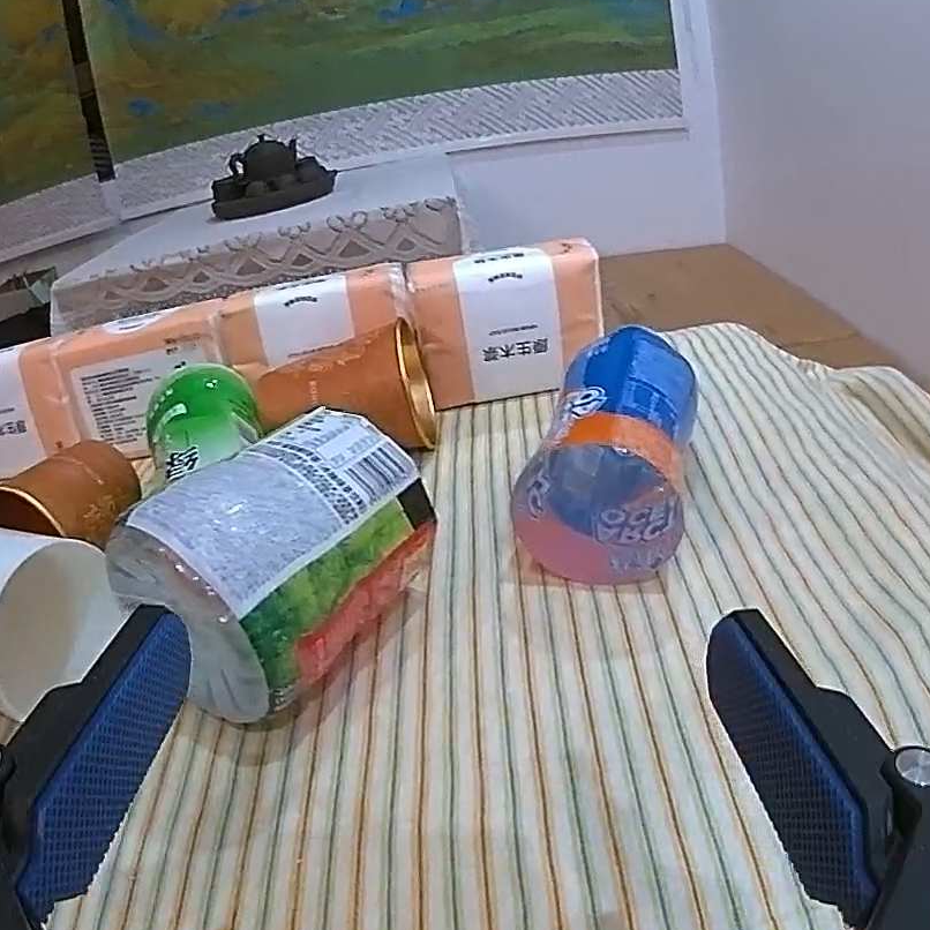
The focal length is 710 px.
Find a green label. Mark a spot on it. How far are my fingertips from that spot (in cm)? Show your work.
Where the fingertips would meet: at (449, 613), depth ≈ 12.9 cm
Green label: at (276, 559), depth ≈ 21.1 cm
Ahead = object depth - fingertip depth = 21.1 - 12.9 = 8.2 cm
Right of the fingertips ≈ -5.2 cm
Down from the fingertips ≈ 0.7 cm
Total distance = √(ahead² + right² + down²) = √(8.2² + (-5.2)² + 0.7²) = 9.7 cm
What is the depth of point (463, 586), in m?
0.295
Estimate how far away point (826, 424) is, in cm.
34.8
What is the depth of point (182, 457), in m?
0.313
